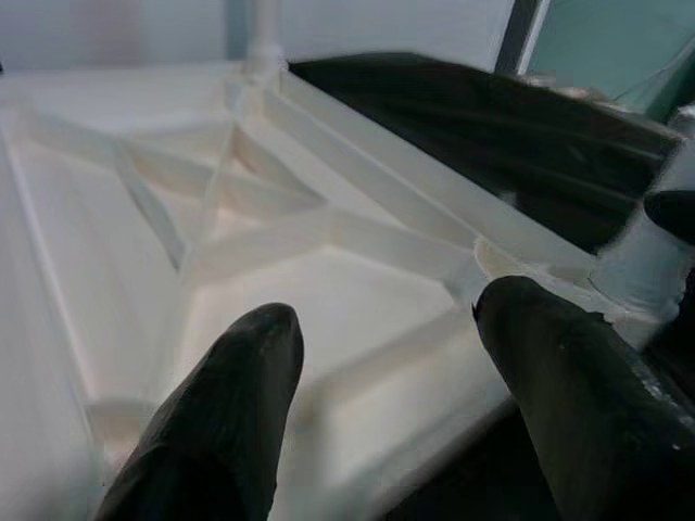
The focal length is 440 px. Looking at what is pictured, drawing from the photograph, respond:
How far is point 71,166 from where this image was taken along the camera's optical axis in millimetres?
294

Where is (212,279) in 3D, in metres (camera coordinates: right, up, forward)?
(-0.073, -0.011, 0.228)

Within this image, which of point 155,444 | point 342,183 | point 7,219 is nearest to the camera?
point 155,444

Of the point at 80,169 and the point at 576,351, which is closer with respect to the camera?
the point at 576,351

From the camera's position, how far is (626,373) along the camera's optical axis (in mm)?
63

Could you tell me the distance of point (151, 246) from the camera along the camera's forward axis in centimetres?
23.7

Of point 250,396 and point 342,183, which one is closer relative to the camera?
point 250,396

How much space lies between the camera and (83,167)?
0.966 ft

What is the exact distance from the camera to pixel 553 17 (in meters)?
0.848

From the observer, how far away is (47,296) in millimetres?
206

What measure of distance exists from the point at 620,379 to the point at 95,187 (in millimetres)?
302

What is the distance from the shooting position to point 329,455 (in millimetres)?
171

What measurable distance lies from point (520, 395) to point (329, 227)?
0.192 m

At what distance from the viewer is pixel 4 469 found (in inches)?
5.56

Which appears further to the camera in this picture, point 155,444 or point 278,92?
point 278,92

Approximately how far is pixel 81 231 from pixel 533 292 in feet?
0.790

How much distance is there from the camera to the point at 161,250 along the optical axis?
23.5cm

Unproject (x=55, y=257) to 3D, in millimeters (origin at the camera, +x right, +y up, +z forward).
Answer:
(-153, 0, 225)

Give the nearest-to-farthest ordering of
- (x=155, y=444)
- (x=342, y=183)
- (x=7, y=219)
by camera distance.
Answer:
1. (x=155, y=444)
2. (x=7, y=219)
3. (x=342, y=183)

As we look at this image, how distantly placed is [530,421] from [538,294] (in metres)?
0.024

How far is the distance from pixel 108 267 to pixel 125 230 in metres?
0.032

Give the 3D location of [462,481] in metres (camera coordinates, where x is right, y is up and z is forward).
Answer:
(0.043, -0.089, 0.176)

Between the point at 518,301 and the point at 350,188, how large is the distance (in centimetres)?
25.4
